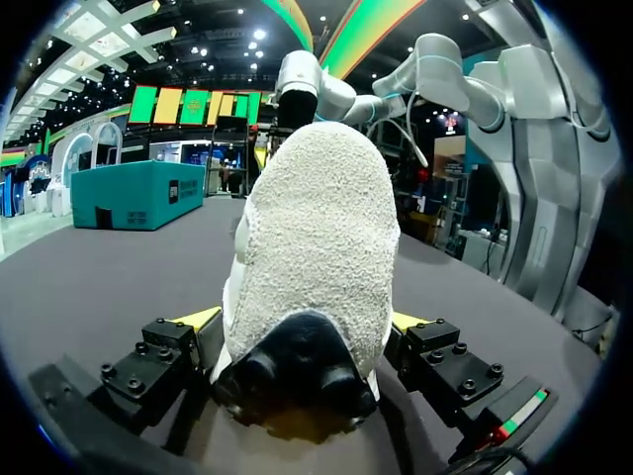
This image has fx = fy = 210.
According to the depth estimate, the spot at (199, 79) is 370.5cm from the camera.
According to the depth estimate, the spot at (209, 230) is 38.7cm from the camera.
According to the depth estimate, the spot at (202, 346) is 7.3cm from the camera.
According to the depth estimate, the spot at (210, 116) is 412.4cm from the camera.
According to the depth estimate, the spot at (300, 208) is 5.2cm from the camera.
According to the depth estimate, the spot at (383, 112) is 62.3cm from the camera.
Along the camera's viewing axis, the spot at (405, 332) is 7.6cm out.
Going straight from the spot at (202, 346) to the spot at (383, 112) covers 80.3cm.
